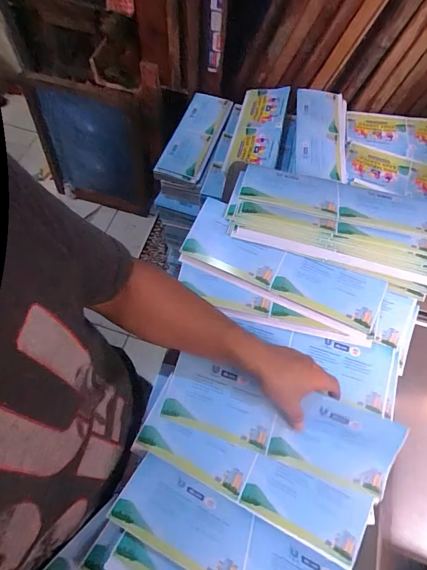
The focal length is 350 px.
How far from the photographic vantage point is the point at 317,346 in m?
0.54

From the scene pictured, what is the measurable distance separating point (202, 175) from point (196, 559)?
811 mm

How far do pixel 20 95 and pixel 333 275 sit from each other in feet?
5.18

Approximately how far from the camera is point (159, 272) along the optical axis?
43.3cm

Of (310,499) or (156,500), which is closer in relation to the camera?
(156,500)

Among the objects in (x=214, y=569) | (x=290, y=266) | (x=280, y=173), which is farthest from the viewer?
(x=280, y=173)

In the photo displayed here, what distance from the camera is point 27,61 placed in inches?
72.04

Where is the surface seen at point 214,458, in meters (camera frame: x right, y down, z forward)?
(0.002, 0.231, 0.468)

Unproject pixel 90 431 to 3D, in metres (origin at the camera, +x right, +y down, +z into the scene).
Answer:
(-0.121, 0.145, 0.347)

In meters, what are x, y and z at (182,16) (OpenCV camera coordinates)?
(-0.095, -0.812, 1.064)

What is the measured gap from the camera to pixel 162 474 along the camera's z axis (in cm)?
43.9

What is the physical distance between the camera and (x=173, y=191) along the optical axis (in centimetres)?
97.6

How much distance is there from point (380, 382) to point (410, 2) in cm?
90.0

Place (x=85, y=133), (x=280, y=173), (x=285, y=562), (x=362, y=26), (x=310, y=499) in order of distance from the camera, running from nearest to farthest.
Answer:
(x=285, y=562)
(x=310, y=499)
(x=280, y=173)
(x=362, y=26)
(x=85, y=133)

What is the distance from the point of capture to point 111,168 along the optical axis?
65.02 inches

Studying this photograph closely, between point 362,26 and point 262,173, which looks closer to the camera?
point 262,173

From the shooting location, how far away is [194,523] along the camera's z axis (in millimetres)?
397

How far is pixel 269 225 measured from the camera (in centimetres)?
55.8

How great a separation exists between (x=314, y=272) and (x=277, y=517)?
0.33m

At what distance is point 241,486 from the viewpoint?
0.46 m

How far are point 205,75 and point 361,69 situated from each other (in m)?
0.51

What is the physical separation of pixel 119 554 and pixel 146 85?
4.725ft
